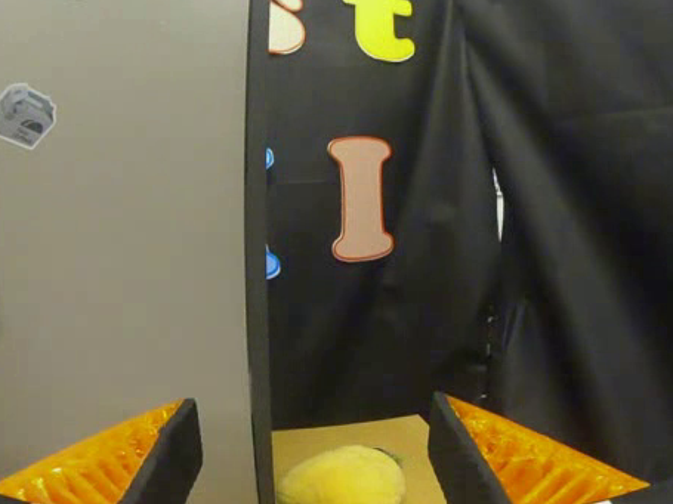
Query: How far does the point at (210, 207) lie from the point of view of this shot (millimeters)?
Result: 316 mm
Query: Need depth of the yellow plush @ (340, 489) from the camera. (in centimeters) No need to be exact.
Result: 57 cm
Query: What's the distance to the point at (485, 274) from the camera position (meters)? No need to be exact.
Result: 1.12 m
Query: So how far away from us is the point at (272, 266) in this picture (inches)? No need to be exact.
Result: 40 in
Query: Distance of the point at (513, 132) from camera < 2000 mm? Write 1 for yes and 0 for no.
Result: 1
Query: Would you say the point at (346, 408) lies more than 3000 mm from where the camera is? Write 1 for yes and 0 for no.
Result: 0
